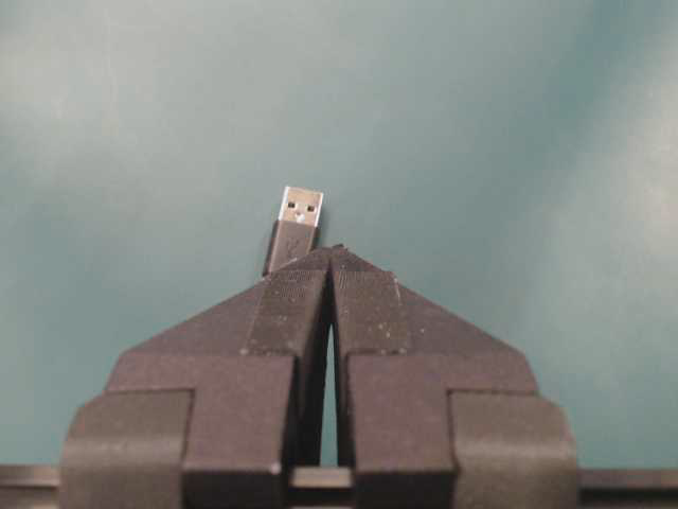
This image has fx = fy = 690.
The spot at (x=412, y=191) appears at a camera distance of 20.8 centimeters.
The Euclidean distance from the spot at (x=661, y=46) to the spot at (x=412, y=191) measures 9.8 centimeters.
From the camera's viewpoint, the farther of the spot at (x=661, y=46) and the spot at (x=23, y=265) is the spot at (x=661, y=46).
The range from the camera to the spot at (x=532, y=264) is 20.8 centimeters.
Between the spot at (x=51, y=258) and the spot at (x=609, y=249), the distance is 16.4 centimeters.
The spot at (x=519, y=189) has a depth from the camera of 21.2 centimeters.
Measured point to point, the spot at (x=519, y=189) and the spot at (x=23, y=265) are 14.6 centimeters apart.
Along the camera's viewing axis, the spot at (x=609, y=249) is 21.2 centimeters out.
